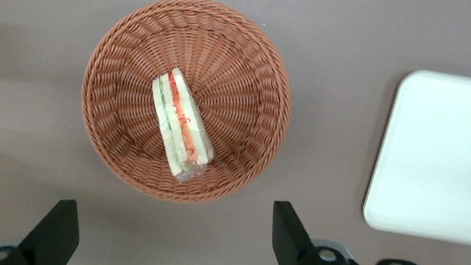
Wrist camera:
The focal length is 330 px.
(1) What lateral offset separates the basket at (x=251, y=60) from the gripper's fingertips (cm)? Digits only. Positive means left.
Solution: -8.5
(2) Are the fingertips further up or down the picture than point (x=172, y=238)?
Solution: Up.
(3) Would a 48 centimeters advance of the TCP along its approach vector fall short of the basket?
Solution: No.
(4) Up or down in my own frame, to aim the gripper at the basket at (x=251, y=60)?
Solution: up
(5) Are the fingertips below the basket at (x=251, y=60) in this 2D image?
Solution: Yes.
